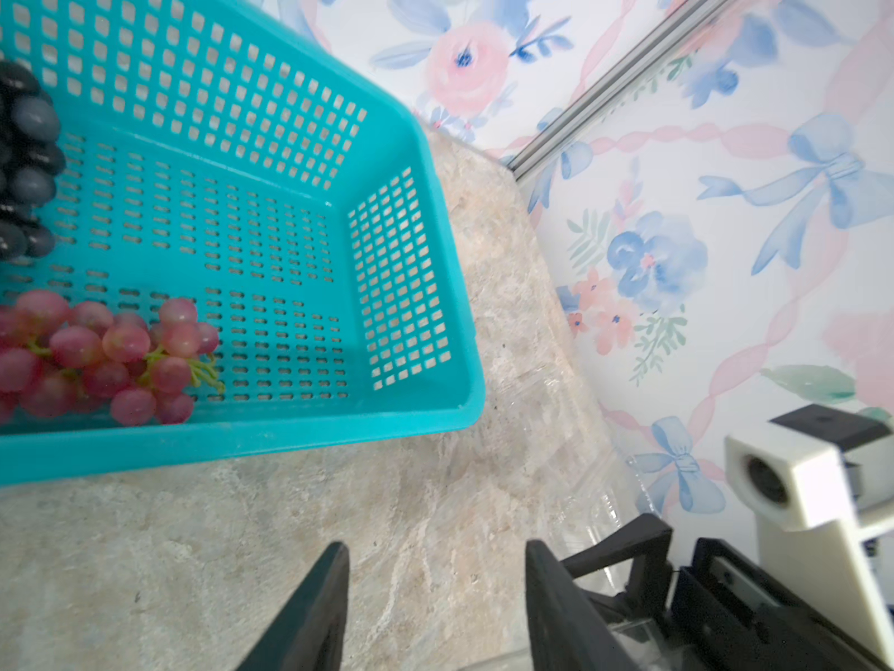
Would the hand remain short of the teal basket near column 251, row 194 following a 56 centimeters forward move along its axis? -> Nope.
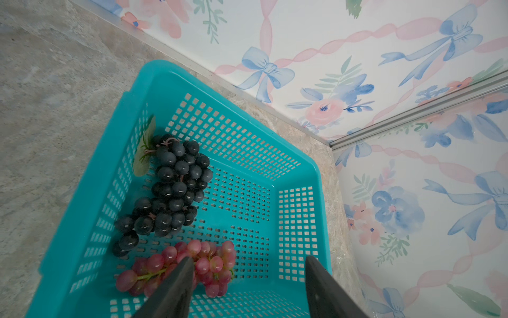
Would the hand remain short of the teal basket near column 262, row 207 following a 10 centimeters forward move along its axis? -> Yep.
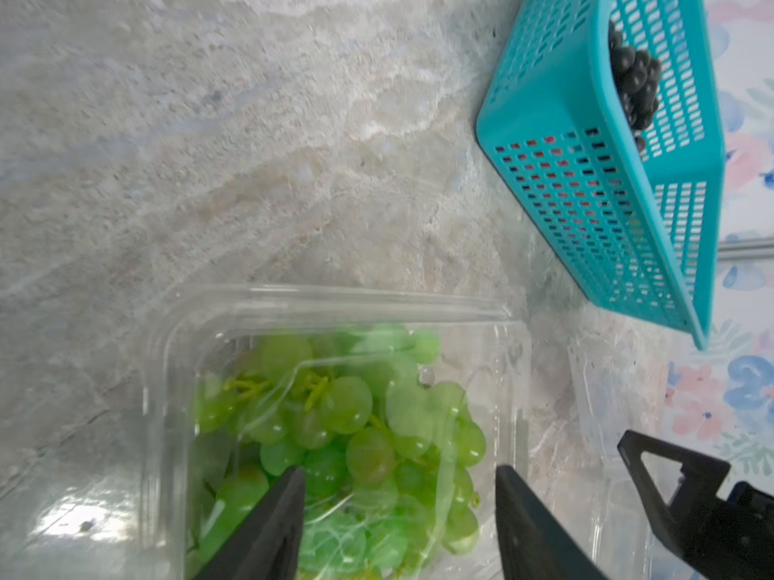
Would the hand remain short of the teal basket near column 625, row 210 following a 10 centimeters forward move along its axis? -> Yep.
